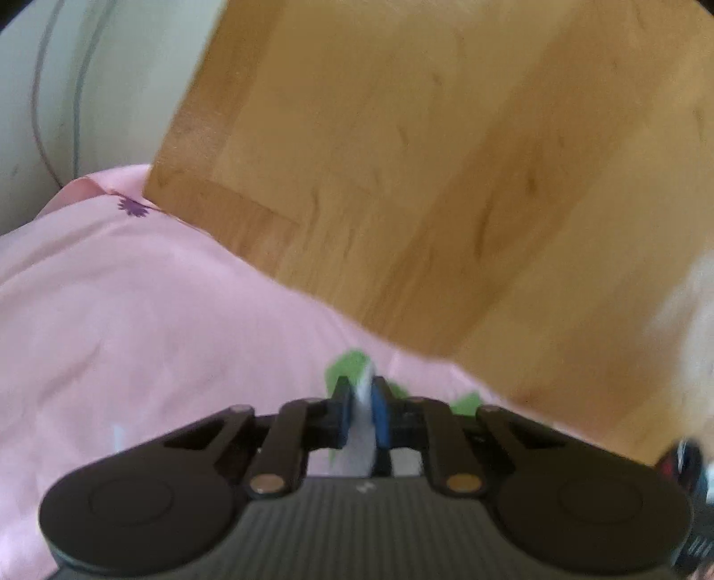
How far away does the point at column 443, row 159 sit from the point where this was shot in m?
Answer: 0.232 metres.
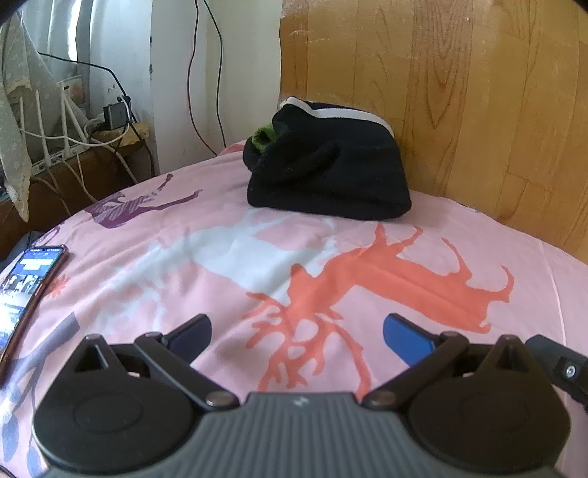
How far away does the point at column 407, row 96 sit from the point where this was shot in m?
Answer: 0.346 metres.
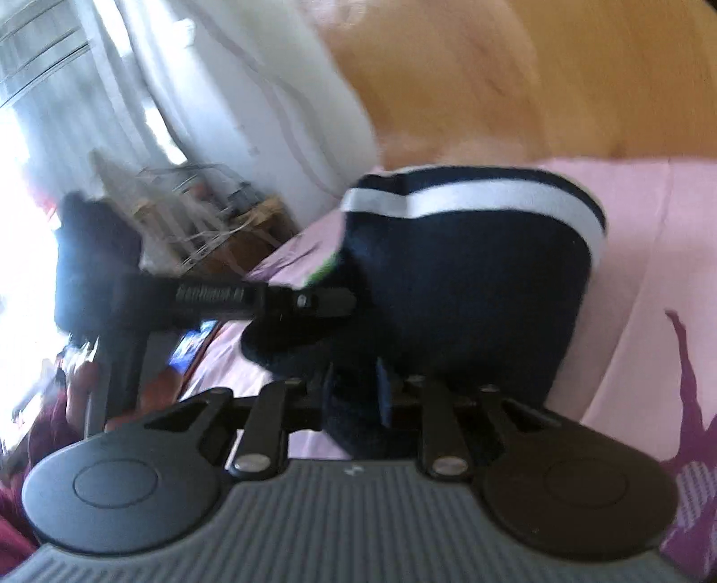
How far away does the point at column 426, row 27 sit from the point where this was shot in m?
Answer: 0.351 metres.
